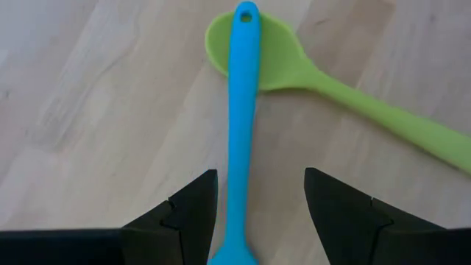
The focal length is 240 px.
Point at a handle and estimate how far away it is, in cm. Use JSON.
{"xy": [244, 44], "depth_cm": 13.5}
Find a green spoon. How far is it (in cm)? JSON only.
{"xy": [288, 70], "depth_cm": 13.8}
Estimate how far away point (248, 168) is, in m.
0.142
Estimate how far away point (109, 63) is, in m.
0.166
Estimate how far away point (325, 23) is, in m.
0.151
